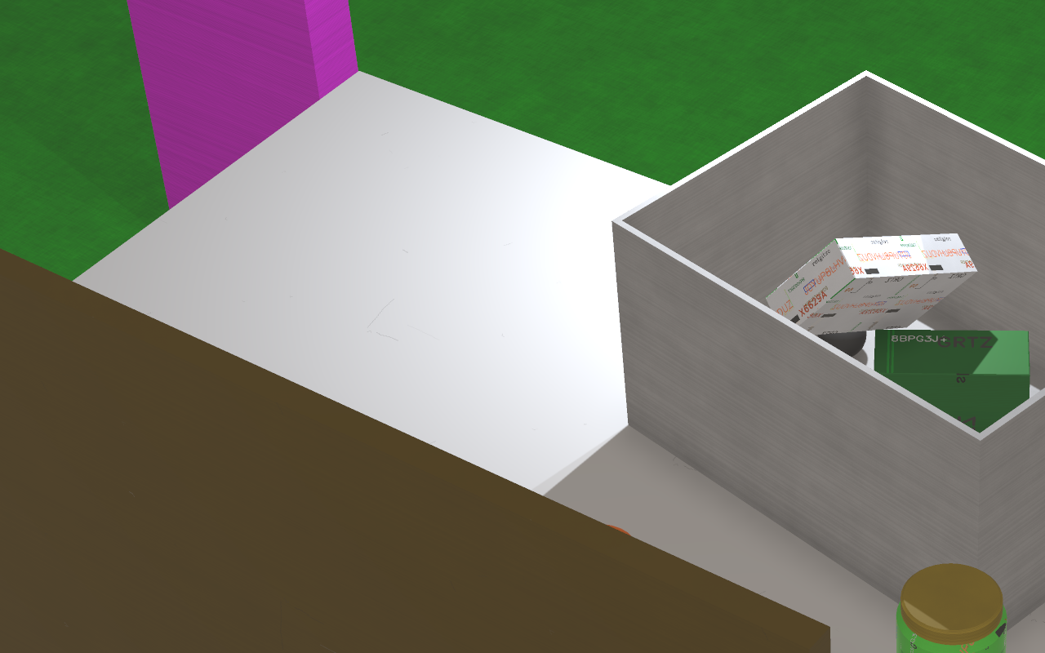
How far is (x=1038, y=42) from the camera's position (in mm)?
4102

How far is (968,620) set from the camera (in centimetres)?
196.8

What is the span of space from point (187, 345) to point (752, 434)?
67.6cm

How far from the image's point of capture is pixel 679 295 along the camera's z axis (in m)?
2.229

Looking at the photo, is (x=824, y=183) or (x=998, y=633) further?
(x=824, y=183)

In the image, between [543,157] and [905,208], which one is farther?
[543,157]

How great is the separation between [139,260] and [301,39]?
850mm

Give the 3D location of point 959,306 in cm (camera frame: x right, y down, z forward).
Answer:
(38.8, -1.8, 244.2)

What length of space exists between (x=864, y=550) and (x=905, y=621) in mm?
209

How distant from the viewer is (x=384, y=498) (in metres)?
1.631

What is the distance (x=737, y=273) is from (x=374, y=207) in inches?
17.49

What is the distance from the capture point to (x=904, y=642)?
1993 millimetres

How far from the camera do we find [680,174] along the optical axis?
12.847 ft

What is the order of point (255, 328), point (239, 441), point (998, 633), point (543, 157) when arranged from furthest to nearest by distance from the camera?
point (543, 157), point (255, 328), point (998, 633), point (239, 441)

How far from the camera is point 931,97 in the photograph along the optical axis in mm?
4013

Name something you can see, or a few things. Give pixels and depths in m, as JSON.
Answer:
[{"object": "jar", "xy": [951, 612], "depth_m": 1.976}]

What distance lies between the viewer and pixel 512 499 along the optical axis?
5.125 feet

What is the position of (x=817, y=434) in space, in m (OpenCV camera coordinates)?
(0.232, 0.085, 2.168)
